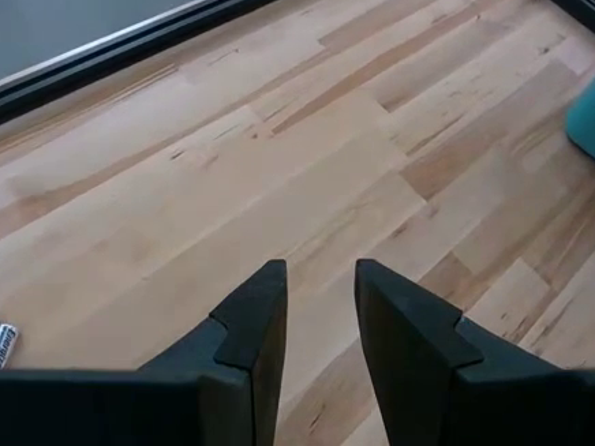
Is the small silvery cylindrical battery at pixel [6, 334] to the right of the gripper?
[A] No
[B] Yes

[A] No

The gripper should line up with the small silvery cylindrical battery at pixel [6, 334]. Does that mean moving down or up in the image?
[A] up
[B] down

[B] down

